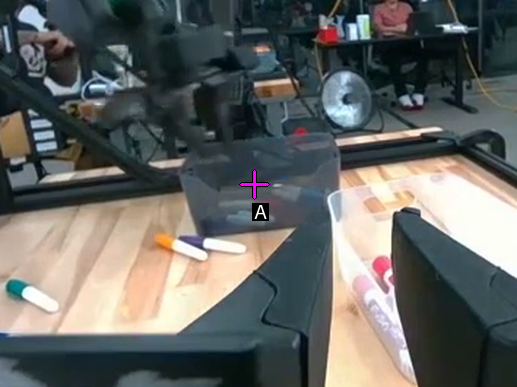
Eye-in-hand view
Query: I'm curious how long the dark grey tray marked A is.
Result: 7.0 inches
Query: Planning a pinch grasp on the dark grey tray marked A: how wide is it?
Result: 4.4 inches
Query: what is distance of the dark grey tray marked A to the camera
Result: 21.8 inches
